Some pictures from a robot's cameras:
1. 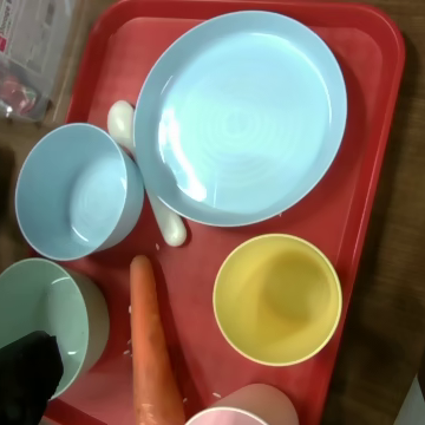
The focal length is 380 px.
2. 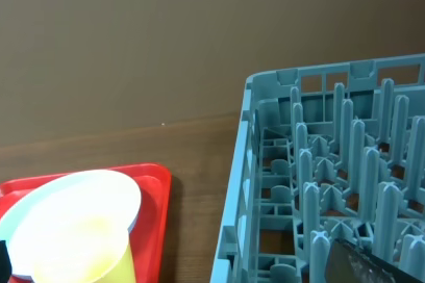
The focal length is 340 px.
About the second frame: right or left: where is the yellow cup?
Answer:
left
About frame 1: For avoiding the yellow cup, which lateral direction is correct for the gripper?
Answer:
left
